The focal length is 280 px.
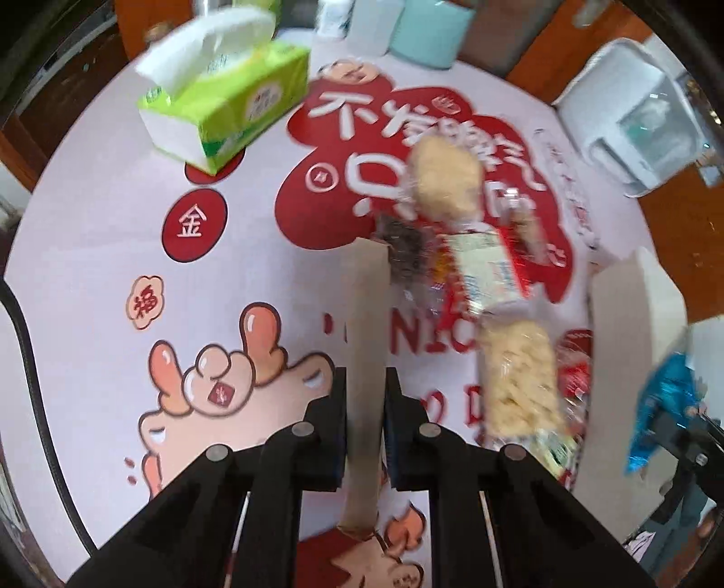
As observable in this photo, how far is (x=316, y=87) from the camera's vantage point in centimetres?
23.7

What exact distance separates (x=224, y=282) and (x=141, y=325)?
0.073 m

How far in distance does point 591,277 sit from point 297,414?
35.7 centimetres

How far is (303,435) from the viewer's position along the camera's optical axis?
76mm

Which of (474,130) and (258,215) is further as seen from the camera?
(474,130)

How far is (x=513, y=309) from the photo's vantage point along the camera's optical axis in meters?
0.217

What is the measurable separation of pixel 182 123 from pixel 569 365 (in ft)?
1.173

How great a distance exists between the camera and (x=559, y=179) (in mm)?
293

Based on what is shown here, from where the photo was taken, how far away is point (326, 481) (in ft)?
0.217

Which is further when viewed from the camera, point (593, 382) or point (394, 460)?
point (593, 382)

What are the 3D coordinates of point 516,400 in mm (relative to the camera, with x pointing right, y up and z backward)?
(106, -64, -160)

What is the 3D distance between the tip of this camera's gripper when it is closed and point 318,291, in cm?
7.7

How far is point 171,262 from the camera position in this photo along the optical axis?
16.8cm

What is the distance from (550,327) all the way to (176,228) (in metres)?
0.337

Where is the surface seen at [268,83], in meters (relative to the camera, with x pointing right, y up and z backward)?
(-0.074, 0.179, -0.161)

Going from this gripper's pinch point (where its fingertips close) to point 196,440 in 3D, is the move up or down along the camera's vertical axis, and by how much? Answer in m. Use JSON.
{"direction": "down", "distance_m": 0.054}

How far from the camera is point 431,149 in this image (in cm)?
20.3

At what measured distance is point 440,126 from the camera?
0.256 meters

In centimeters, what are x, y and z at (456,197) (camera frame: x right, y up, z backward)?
(7.2, 8.2, -19.0)

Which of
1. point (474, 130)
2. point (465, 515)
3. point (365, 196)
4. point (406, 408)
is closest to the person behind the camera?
point (465, 515)

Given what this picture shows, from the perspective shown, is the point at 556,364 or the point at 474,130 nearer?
the point at 556,364

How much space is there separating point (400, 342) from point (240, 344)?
107mm

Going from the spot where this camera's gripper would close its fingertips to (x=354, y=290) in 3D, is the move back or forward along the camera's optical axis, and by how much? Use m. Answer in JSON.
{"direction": "back", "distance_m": 0.039}

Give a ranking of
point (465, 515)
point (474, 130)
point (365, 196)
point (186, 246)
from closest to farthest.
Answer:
point (465, 515), point (186, 246), point (365, 196), point (474, 130)

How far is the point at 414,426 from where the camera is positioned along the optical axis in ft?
0.269

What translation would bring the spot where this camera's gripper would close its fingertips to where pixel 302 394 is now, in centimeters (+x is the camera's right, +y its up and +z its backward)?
(-3.6, -2.1, -3.8)

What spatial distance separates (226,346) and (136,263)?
103 mm
